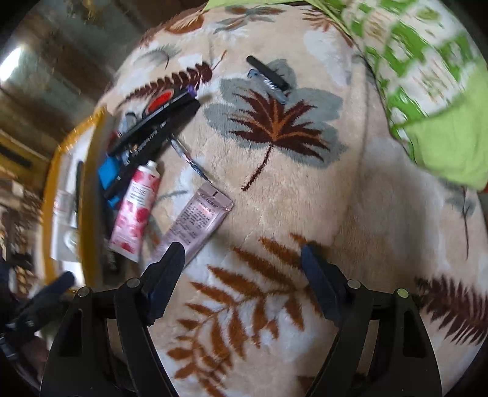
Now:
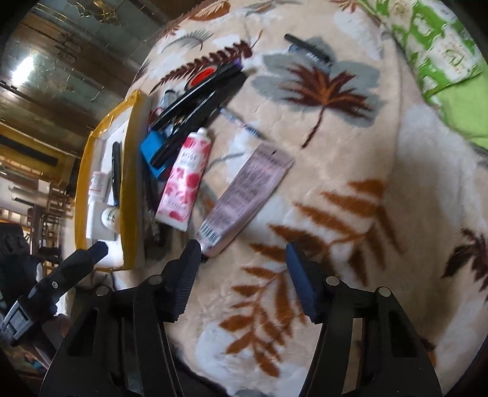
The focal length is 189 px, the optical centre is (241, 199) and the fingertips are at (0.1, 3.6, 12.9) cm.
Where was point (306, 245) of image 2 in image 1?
[243, 289]
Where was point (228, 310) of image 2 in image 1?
[173, 341]
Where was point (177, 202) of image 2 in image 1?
[128, 234]
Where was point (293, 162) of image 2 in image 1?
[233, 205]
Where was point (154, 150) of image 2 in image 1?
[109, 177]
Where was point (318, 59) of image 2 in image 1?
[275, 86]
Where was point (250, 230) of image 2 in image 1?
[190, 270]
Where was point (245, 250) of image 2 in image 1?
[187, 287]
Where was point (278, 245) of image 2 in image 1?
[216, 286]
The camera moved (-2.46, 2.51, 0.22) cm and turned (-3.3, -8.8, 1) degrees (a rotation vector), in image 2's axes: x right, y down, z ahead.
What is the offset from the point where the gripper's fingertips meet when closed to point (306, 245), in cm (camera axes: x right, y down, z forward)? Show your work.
Same point in image 1: (243, 289)
Lens distortion: too large to triangulate
Estimated depth ≈ 12.5 cm
Right of the camera ≈ 4.6 cm
Down from the camera ≈ 3.2 cm
Offset = (right, down, depth) - fingertips = (4.6, 3.2, 12.5) - (0.1, 3.6, 12.9) = (4.5, -0.4, -0.4) cm
Would the fingertips close on that exact spot? maybe
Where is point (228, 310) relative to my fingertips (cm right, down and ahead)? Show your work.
Same point in image 1: (173, 341)
Lens distortion: too large to triangulate
Estimated depth ≈ 12.8 cm
Right of the camera ≈ -1.0 cm
Down from the camera ≈ 8.6 cm
Offset = (right, down, depth) - fingertips = (-1.0, 8.6, 12.8) - (0.1, 3.6, 12.9) = (-1.1, 5.0, -0.1) cm
Would the fingertips close on that exact spot? no
